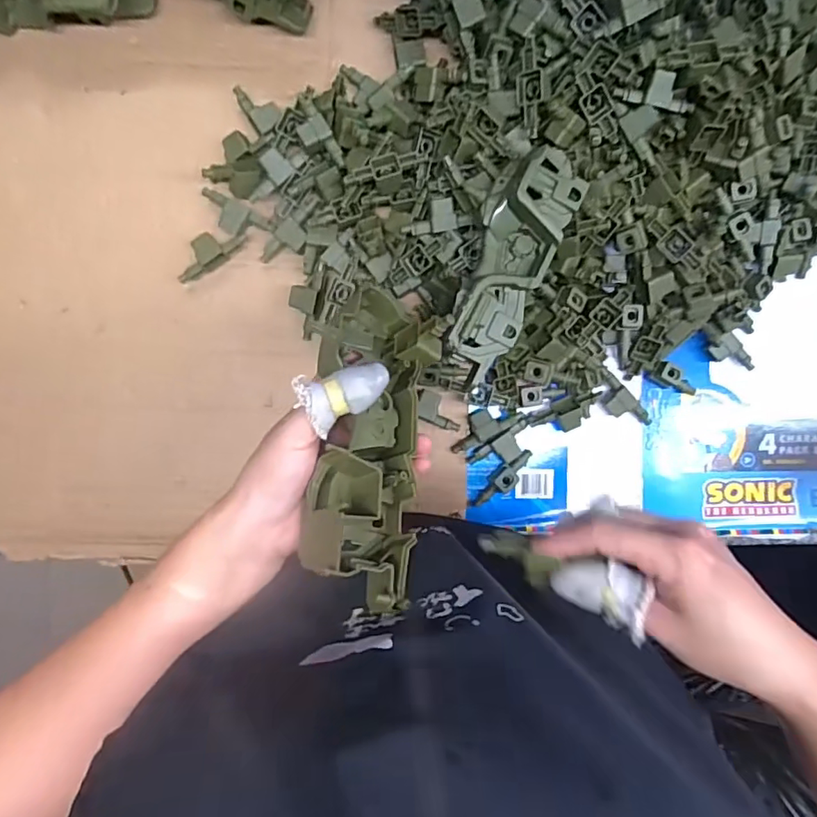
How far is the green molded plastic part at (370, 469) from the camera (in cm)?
31.7
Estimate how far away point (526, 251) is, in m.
0.39
